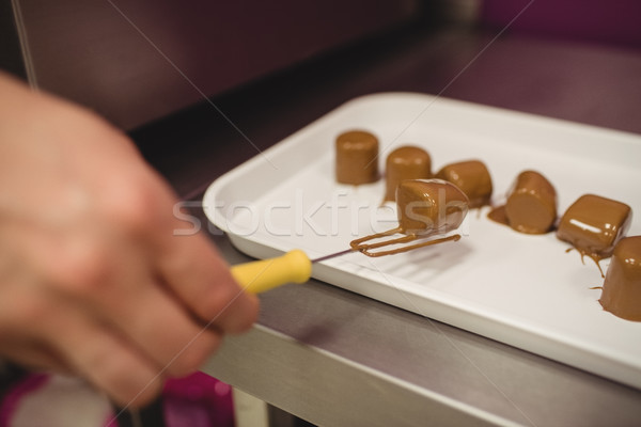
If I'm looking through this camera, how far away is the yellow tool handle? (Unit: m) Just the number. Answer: 0.395
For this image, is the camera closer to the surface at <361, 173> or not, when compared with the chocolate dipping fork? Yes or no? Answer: no
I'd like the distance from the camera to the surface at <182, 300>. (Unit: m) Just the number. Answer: 0.334
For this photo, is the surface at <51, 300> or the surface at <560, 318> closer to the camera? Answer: surface at <51, 300>
